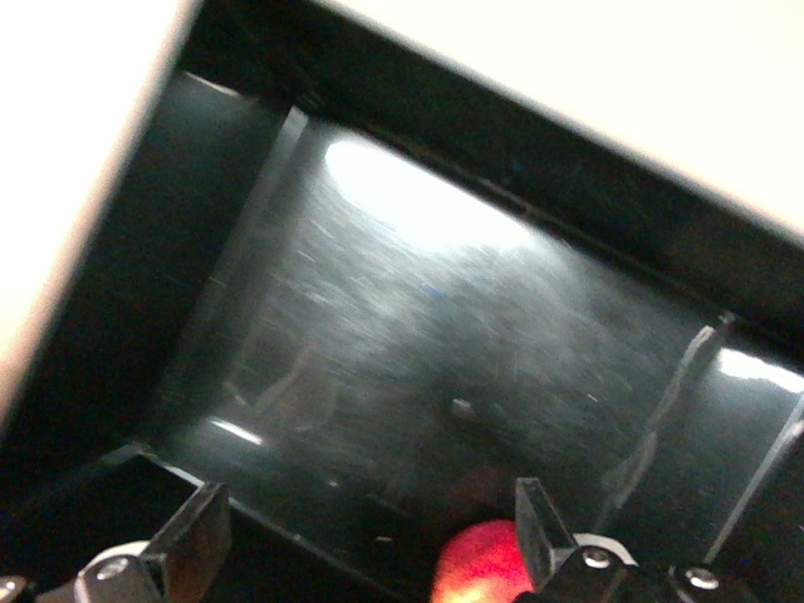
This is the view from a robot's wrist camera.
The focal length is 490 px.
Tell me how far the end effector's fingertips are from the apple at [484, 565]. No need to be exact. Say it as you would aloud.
ninety millimetres
